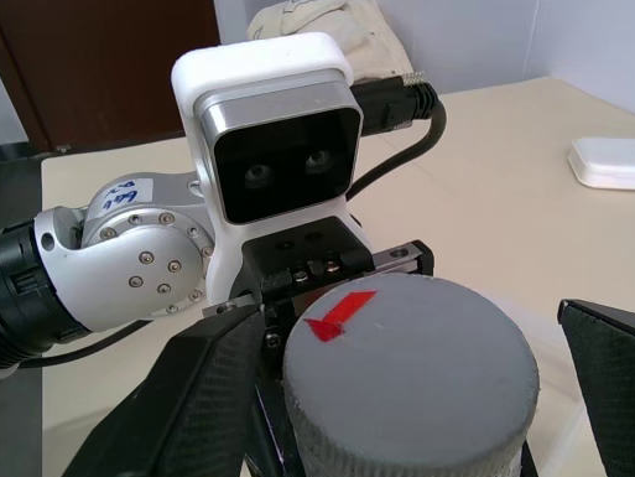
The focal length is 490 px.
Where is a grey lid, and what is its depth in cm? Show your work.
Pixel: (409, 366)
Opposite edges: (285, 385), (537, 385)
Size in the image = 537 − 285 = 252 px
True size ≈ 4.5 cm
Depth = focal length × true size ÷ size in the image = 490 × 4.5 ÷ 252 = 8.8 cm
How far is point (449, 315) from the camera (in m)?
0.095
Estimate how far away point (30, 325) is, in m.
0.211
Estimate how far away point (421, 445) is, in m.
0.076
